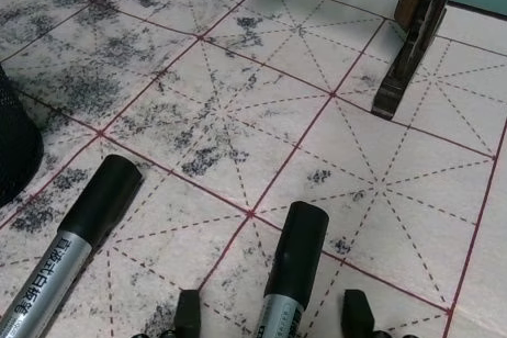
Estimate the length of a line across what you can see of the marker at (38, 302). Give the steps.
Real size ≈ 1.6 cm
Endpoints: (20, 290), (53, 312)
Size in the image = √((53 - 20)² + (312 - 290)²) = 40 px
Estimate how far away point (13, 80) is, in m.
0.271
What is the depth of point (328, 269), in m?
0.198
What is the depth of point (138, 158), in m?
0.235
